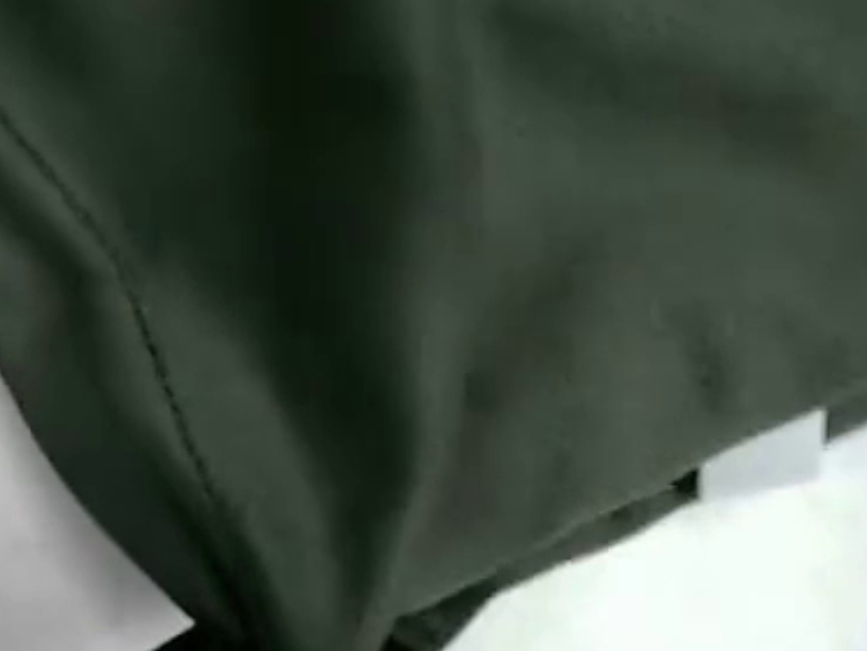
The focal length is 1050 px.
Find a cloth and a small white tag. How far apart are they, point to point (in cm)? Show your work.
Cloth: at (376, 253), depth ≈ 12.1 cm
Small white tag: at (784, 456), depth ≈ 13.6 cm
Gap across the image ≈ 5.8 cm
Depth gap = 13.6 − 12.1 = 1.5 cm
Distance = √(gap across the image² + depth gap²) = √(5.8² + 1.5²) = 6.0 cm
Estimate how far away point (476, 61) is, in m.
0.116
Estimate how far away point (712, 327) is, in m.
0.124
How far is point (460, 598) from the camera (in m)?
0.142
